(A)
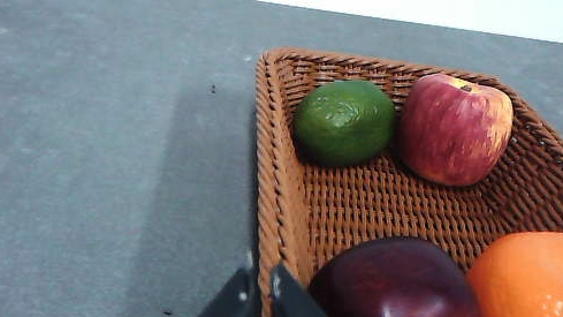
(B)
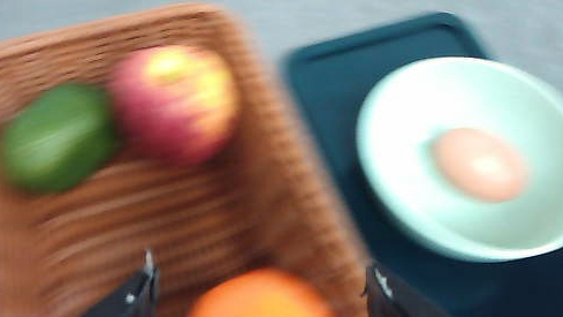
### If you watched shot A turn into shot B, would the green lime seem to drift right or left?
left

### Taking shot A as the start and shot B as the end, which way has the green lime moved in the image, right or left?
left

